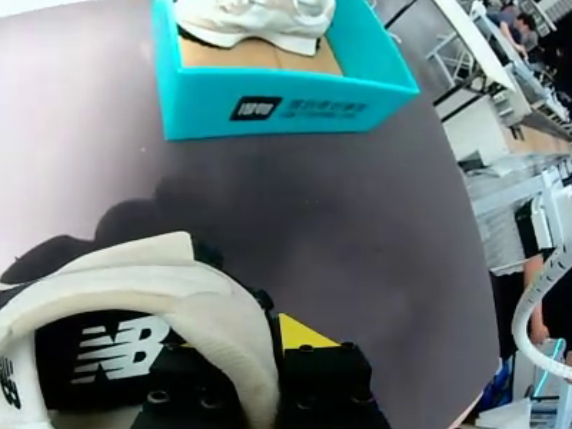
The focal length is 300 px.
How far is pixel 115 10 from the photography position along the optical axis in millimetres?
375

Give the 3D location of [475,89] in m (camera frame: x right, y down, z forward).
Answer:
(1.288, -0.815, 1.603)

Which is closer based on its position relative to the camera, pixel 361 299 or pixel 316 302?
pixel 316 302

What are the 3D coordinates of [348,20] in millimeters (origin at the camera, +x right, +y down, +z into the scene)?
(132, -382, 502)

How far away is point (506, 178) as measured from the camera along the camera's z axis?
8.569 feet

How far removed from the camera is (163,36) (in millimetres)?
292

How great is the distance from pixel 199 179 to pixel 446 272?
1.640 feet

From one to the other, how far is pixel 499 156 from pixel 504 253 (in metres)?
0.977

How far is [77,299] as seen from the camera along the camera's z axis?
0.064 m

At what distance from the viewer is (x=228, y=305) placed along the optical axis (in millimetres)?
81

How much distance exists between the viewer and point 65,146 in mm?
302

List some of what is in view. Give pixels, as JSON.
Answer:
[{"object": "dark insole", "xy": [72, 376]}]

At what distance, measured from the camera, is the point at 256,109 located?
0.356 meters

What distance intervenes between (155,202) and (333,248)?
0.840ft

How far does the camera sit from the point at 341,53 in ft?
1.791

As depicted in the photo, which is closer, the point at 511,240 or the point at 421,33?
the point at 511,240

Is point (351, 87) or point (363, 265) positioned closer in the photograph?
point (351, 87)

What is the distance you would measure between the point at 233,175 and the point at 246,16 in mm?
255
